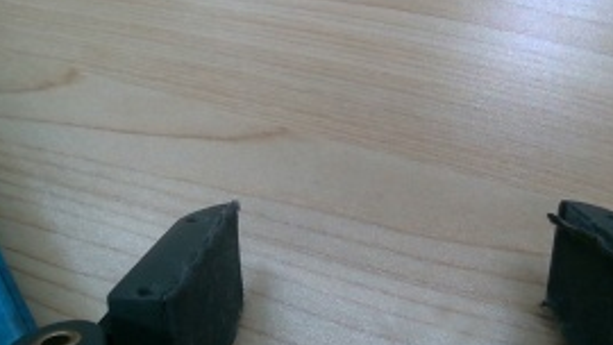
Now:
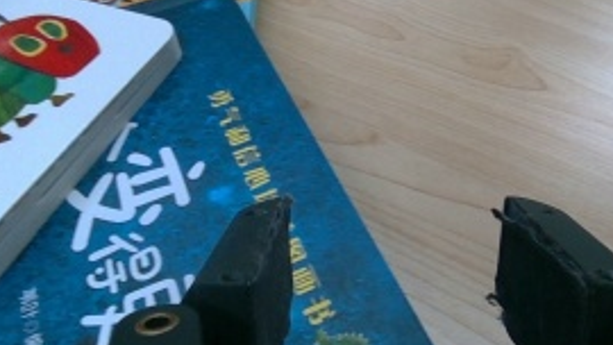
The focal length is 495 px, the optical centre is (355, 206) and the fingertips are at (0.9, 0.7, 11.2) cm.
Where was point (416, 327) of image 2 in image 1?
[10, 332]
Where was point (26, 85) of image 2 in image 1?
out of view
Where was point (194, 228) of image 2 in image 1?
out of view
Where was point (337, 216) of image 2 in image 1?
out of view
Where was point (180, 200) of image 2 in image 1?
out of view
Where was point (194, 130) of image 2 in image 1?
out of view
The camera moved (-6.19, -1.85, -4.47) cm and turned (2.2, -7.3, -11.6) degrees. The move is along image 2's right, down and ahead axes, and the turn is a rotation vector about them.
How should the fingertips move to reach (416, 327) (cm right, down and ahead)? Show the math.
Same point in image 1: (10, 332)
Lens distortion: small
With the camera's turn undone = (10, 332) rotated by (-2.2, 7.3, 11.6) degrees = (76, 281)
Disparity in x = 76 − 416 = -340 px
Pixels from centre = 76 − 355 = -279 px
Depth = (focal length × move right − pixels from centre × move ahead) ÷ disparity = (495 × (-6.19) − (-279) × (-4.47)) ÷ (-340) = (-3064.05 − 1247.13) ÷ (-340) = -4311.18 ÷ (-340) = 12.7 cm
Right of the camera = (x − centre x) × depth ÷ focal length = (416 − 355) × 12.7 ÷ 495 = 1.6 cm
Down from the camera = (y − centre y) × depth ÷ focal length = (327 − 206) × 12.7 ÷ 495 = 3.1 cm
From the fingertips = (right, down, depth) − fingertips = (1.6, 3.1, 12.7) − (0.9, 0.7, 11.2) = (0.7, 2.4, 1.5) cm
Between the fingers? no
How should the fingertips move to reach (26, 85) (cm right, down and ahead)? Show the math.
Same point in image 1: out of view, so can't triangulate
Depth by eye ≈ 15.7 cm
Right of the camera = (x − centre x) × depth ÷ focal length = (26 − 355) × 15.7 ÷ 495 = -10.4 cm
Down from the camera = (y − centre y) × depth ÷ focal length = (85 − 206) × 15.7 ÷ 495 = -3.8 cm
From the fingertips = (right, down, depth) − fingertips = (-10.4, -3.8, 15.7) − (0.9, 0.7, 11.2) = (-11.3, -4.5, 4.5) cm
Between the fingers? no
